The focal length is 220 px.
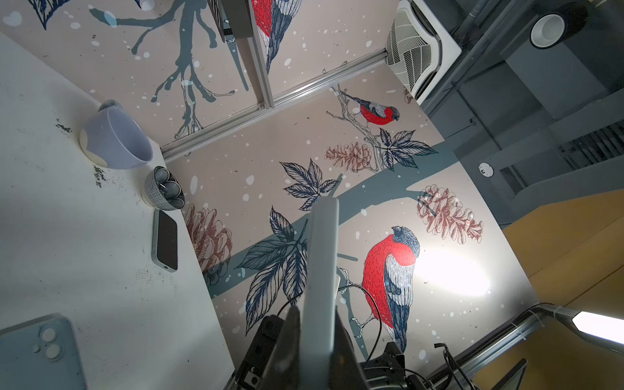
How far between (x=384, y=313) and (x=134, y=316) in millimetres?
642

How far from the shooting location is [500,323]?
70.6cm

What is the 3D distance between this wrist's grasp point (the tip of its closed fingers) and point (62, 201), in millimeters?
459

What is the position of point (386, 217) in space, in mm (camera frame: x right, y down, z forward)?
(259, 88, 751)

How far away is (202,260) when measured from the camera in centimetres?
73.5

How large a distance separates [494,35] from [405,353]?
2131 mm

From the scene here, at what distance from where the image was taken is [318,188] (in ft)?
2.552

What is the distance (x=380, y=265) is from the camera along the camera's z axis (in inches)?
28.34

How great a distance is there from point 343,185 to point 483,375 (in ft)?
2.263

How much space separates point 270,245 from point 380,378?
459 millimetres

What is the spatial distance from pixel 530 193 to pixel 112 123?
2.465 m

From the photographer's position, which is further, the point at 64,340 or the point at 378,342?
the point at 378,342

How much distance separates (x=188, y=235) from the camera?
68.1cm

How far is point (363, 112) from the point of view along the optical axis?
33.67 inches

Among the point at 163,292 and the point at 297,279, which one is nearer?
the point at 163,292

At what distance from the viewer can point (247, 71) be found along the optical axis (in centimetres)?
70.0

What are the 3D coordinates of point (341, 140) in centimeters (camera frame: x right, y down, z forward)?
(11.6, -17.4, 82.4)

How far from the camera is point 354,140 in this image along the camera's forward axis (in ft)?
2.700

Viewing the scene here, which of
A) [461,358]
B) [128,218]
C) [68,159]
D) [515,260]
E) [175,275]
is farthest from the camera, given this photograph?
[515,260]

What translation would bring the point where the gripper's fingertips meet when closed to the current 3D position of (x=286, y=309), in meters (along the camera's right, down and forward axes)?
(-0.077, 0.302, 0.600)

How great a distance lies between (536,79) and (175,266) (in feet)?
8.060

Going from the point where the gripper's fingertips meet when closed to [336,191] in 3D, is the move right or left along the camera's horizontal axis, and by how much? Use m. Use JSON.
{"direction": "right", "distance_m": 0.090}

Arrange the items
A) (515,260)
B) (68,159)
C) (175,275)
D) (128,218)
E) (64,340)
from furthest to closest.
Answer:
(515,260), (175,275), (128,218), (68,159), (64,340)

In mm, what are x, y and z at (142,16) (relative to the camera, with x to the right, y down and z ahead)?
(-354, -341, 460)

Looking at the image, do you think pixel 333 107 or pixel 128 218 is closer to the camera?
pixel 128 218

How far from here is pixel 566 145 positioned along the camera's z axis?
1.587 metres

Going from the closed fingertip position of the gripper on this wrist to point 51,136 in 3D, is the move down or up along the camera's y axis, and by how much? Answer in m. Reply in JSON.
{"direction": "up", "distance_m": 0.135}
